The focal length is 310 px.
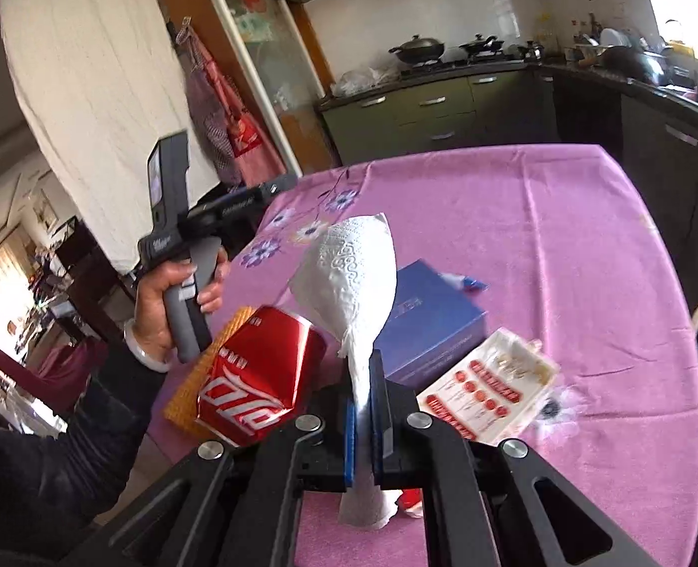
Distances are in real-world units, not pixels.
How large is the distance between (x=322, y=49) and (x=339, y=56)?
0.142 m

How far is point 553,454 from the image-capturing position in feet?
0.422

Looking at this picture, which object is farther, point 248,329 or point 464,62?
point 464,62

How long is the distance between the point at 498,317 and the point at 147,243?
0.291 metres

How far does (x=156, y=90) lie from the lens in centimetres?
91.8

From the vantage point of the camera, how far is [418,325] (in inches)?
6.84

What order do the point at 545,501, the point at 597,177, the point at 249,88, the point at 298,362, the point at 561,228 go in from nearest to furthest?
1. the point at 545,501
2. the point at 298,362
3. the point at 561,228
4. the point at 597,177
5. the point at 249,88

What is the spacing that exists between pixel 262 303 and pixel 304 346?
0.517ft

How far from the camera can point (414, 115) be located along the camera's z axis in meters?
1.555

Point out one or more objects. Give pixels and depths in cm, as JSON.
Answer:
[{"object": "yellow waffle mat", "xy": [183, 403], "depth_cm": 23.3}, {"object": "crushed red cola can", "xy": [258, 378], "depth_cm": 19.2}, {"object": "pink flowered tablecloth", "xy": [534, 238], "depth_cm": 27.1}, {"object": "blue box", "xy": [434, 328], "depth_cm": 16.8}, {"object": "white embossed paper tissue", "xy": [354, 278], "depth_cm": 11.5}]

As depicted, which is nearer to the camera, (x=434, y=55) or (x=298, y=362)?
(x=298, y=362)

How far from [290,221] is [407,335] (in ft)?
1.286

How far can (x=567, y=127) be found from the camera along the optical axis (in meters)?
1.020

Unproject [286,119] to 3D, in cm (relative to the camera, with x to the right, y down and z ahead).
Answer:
(-30.5, -80.0, 133.6)

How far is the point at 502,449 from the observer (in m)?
0.062

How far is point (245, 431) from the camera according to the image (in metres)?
0.169

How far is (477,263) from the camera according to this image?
27.6 centimetres

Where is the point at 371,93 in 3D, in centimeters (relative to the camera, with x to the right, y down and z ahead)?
(12.1, -109.1, 153.0)
